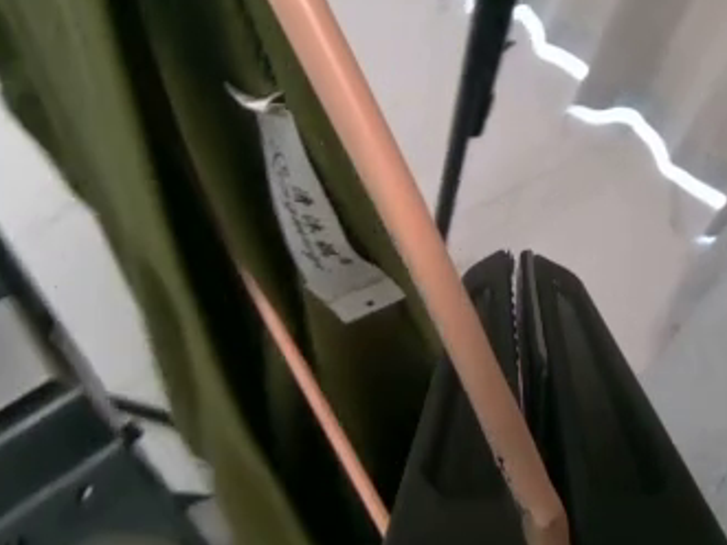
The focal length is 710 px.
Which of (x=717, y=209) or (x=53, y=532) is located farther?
(x=717, y=209)

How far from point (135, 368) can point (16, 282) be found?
34.16 inches

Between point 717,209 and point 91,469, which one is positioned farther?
point 717,209

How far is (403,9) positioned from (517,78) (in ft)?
1.055

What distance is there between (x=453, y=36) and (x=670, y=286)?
77.1 centimetres

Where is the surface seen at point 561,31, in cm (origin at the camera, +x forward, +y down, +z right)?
(159.9, -55.6, 45.9)

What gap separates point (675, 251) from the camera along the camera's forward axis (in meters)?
1.362

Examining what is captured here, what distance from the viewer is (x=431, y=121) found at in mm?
1513

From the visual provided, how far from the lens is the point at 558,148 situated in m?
1.498

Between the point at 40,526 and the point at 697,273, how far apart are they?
1277mm

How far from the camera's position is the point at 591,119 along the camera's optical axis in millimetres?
1538

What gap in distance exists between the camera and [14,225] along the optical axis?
1.307 m

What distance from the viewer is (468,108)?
833 millimetres

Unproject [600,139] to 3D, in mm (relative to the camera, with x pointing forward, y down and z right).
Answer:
(1510, -294, 524)

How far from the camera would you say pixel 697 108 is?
4.482 ft

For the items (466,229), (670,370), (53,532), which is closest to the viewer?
(53,532)

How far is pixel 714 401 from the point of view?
22.86 inches

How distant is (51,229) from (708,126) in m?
1.251

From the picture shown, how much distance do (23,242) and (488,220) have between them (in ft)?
2.736

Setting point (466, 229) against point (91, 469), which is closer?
point (91, 469)

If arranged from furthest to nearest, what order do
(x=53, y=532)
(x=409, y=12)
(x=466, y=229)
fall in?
(x=409, y=12)
(x=466, y=229)
(x=53, y=532)

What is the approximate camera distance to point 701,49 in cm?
130.1

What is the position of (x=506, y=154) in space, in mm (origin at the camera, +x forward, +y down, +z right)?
(1479, -250, 306)
